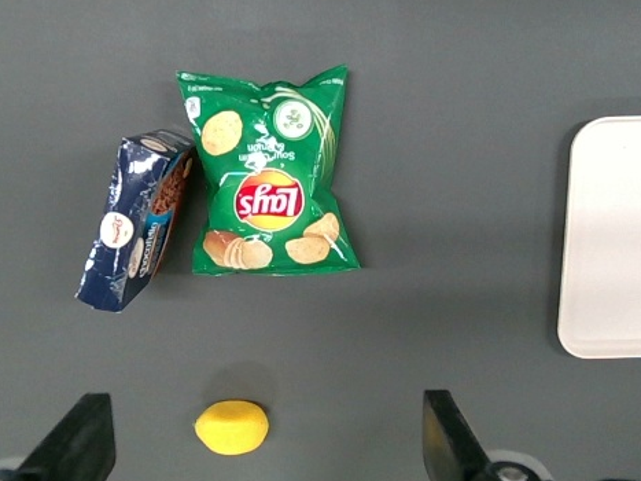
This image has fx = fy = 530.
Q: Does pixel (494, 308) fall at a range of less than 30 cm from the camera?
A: no
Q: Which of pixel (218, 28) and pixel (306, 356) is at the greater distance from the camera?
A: Pixel (306, 356) is farther.
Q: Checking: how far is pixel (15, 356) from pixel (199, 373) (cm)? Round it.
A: It's about 21 cm.
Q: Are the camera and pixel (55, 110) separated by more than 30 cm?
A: yes
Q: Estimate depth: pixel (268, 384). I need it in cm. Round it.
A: I'd estimate 61 cm.
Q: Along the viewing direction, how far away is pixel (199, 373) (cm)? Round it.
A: Somewhere near 60 cm.
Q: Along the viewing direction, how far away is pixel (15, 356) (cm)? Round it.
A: Roughly 59 cm from the viewpoint.
